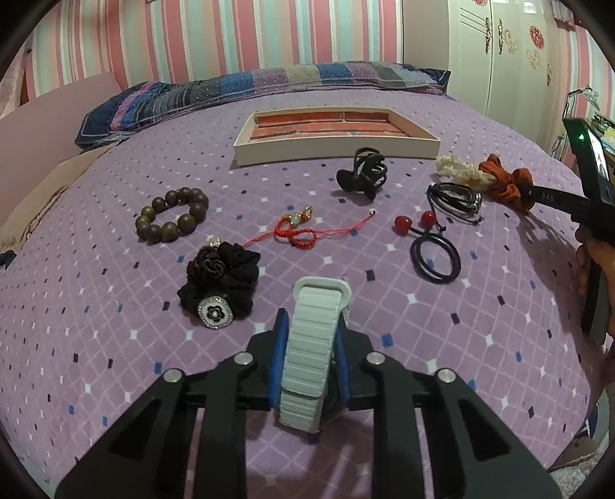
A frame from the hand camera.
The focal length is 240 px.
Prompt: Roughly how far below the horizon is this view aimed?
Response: 45 degrees

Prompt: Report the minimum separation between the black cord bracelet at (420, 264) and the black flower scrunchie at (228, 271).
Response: 0.12 metres

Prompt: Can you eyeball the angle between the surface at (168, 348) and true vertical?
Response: 90 degrees

